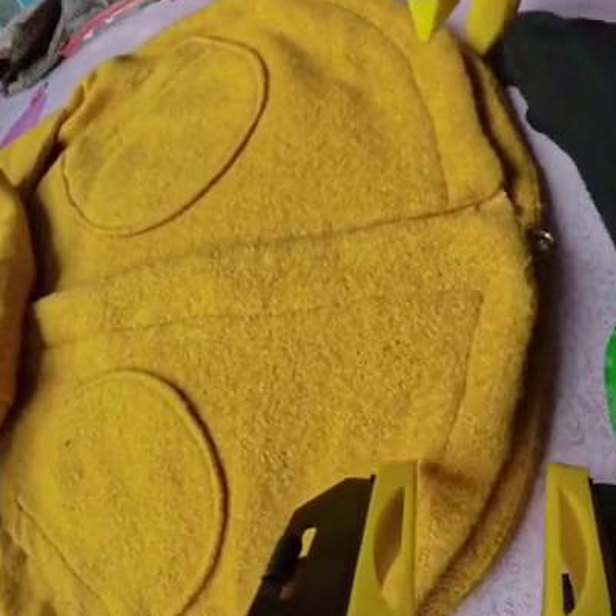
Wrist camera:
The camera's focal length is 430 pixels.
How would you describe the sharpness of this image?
Somewhat soft and slightly blurry
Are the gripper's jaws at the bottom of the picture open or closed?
Open
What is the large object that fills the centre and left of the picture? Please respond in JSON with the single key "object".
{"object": "mustard-yellow fabric garment"}
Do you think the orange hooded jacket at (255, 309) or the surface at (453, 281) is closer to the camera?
the surface at (453, 281)
